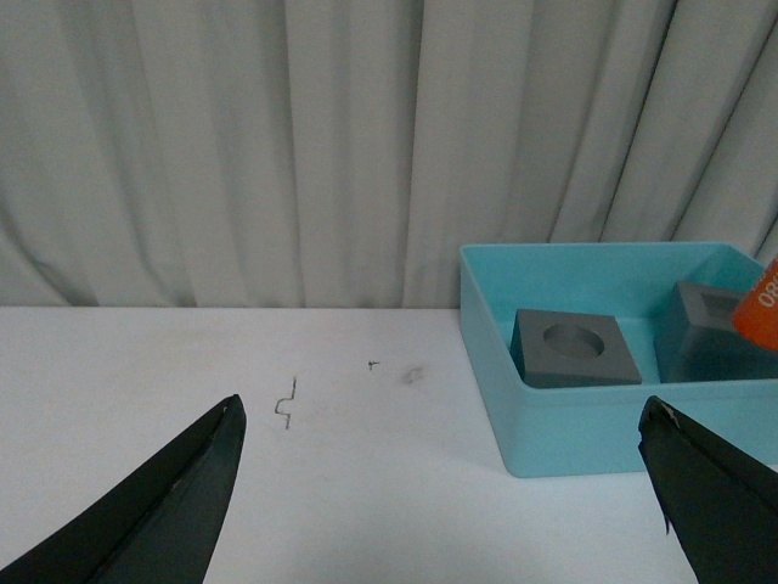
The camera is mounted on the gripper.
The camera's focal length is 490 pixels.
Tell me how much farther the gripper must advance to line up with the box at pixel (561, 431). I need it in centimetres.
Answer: approximately 18.7 centimetres
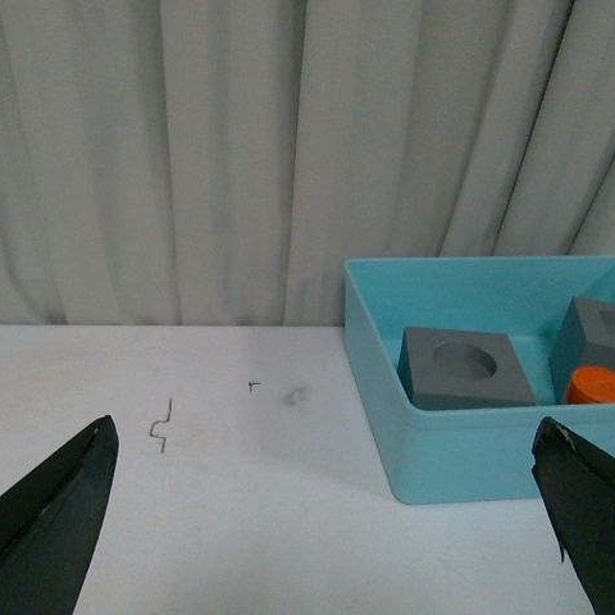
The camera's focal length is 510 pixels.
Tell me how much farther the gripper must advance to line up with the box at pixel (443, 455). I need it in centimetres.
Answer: approximately 18.6 centimetres
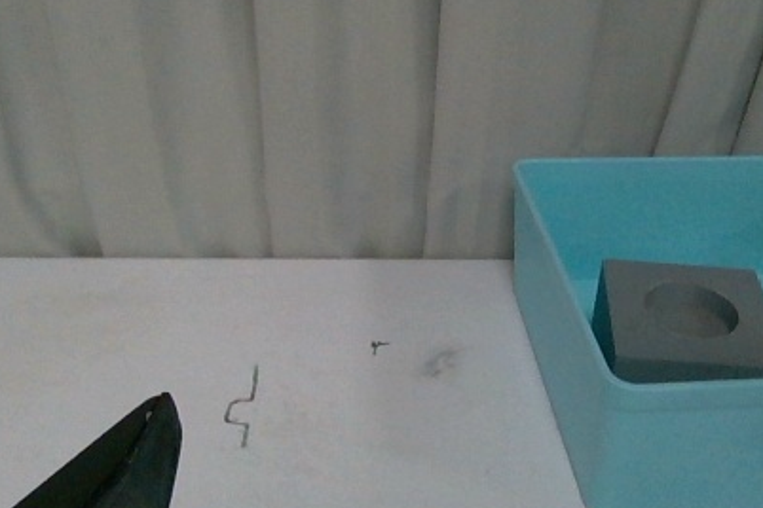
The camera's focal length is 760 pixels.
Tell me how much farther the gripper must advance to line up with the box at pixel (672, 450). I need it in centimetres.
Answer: approximately 18.7 centimetres
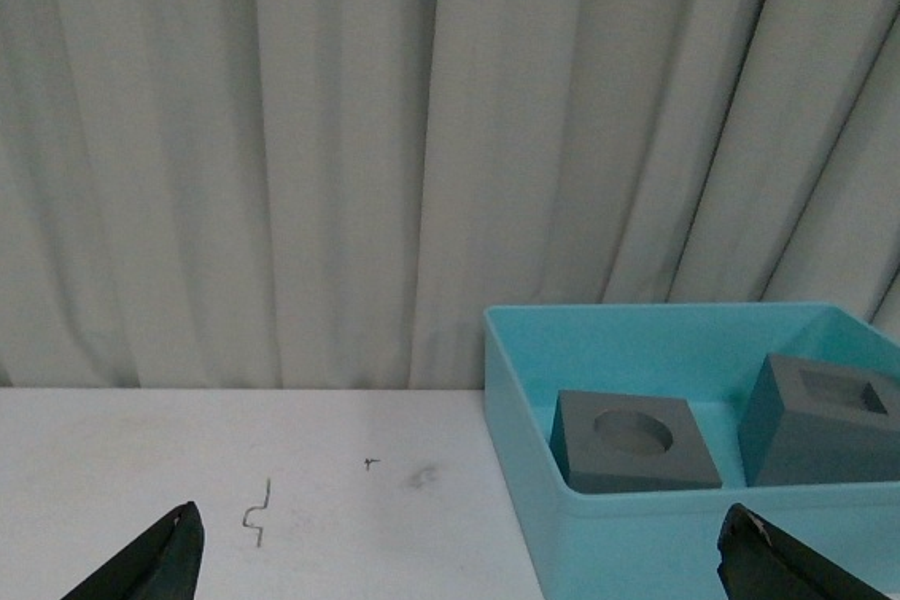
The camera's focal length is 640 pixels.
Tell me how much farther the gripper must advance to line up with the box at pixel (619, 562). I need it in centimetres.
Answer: approximately 18.9 centimetres
